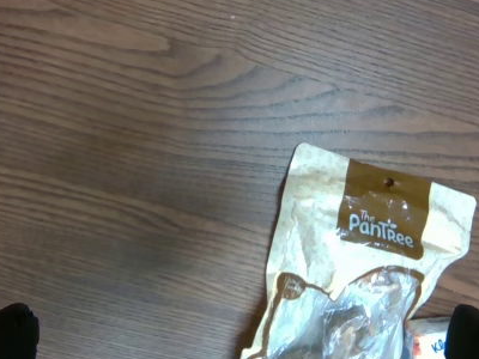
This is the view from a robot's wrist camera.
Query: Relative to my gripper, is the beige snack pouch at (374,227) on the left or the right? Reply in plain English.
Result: The beige snack pouch at (374,227) is positioned to the gripper's right.
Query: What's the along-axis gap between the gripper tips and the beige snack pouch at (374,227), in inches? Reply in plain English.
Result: Measured along the approach axis, the fingertips are short of the beige snack pouch at (374,227) by 6.9 inches.
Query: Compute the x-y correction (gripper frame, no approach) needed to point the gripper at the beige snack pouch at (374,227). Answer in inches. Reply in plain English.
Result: To line the gripper up with the beige snack pouch at (374,227) in its own frame, it should move 4.0 inches to the right and 3.1 inches down.
